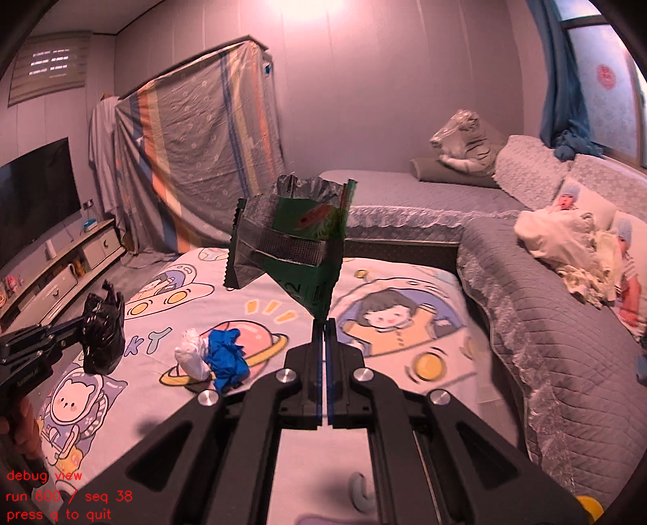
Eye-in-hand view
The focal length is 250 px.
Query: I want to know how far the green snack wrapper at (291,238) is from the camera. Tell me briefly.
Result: It's 0.11 m away.
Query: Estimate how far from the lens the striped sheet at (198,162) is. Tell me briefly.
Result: Close to 1.61 m.
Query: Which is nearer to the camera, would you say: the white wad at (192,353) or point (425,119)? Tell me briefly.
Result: The white wad at (192,353) sits closer.
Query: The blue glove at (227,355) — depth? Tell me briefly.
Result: Maybe 0.31 m.
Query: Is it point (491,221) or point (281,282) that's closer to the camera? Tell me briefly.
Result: Pretty sure it's point (281,282).
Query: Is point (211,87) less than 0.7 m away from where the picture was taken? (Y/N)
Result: N.
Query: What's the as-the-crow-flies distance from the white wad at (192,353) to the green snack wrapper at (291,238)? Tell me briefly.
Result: About 0.27 m, straight-line.
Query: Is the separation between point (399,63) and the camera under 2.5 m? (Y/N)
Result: Y.
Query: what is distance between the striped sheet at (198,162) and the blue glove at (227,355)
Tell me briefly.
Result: My estimate is 1.78 m.
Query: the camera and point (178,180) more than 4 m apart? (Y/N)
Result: N.
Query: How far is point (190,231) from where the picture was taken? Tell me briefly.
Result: 1.89 m.
